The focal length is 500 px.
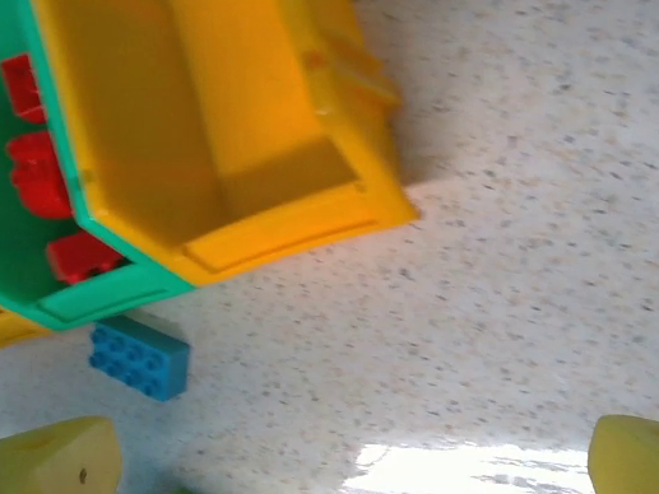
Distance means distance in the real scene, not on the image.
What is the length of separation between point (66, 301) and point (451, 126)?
22.9 centimetres

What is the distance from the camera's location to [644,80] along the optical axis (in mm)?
180

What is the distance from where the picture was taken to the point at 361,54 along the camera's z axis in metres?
0.193

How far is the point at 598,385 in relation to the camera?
0.650ft

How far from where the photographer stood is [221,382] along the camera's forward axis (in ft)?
0.970

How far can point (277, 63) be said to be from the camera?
0.823 feet

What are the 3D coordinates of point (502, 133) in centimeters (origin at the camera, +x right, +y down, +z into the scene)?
(7.2, -4.7, 20.6)

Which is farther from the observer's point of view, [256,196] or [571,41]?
[256,196]

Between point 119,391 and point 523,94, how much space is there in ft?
1.012

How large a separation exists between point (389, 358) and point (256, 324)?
7.9 centimetres

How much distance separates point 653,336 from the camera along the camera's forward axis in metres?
0.187

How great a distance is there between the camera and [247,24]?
256 millimetres

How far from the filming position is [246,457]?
0.293 meters

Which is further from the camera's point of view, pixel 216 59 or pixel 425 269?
pixel 216 59

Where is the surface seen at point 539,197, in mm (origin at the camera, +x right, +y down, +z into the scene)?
(86, -20, 202)

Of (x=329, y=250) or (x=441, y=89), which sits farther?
(x=329, y=250)

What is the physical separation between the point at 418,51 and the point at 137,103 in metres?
0.132
